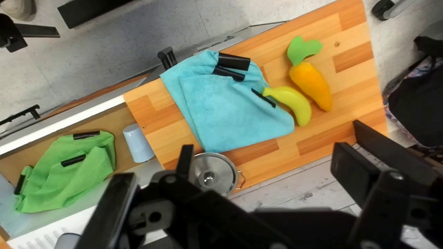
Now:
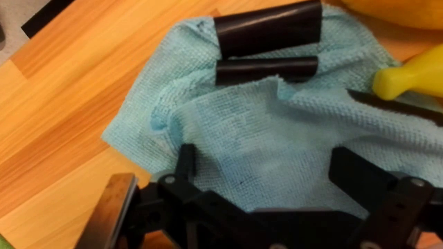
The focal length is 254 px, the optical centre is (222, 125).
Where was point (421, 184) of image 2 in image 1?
on the gripper
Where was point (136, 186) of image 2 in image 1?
on the gripper
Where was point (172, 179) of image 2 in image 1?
on the gripper
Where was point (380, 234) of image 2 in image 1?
on the gripper
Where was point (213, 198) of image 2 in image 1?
on the gripper
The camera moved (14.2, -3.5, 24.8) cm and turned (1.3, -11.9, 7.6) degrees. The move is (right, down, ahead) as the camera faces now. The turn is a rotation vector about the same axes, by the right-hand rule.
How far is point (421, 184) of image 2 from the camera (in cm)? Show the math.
Same point in image 1: it moves with the camera, so can't triangulate
Estimated depth ≈ 11.4 cm
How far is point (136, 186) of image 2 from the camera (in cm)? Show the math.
Same point in image 1: it moves with the camera, so can't triangulate
Estimated depth ≈ 10.9 cm
